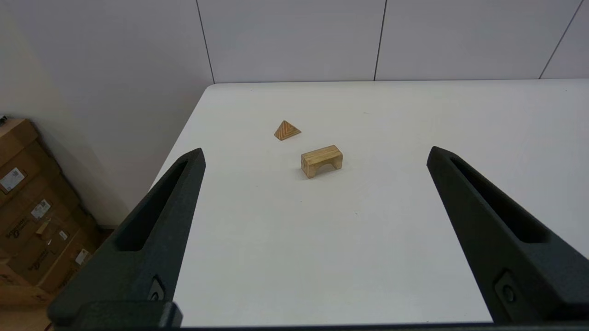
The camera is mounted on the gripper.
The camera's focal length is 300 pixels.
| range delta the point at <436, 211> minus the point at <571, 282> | 0.35m. |
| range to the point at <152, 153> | 0.91m. |
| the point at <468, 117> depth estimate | 0.61m. |
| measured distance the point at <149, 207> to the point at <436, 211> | 0.41m. |
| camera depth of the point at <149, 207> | 0.09m. |
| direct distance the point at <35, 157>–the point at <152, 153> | 0.35m. |
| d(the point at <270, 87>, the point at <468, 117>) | 0.44m. |
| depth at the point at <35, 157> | 0.89m. |
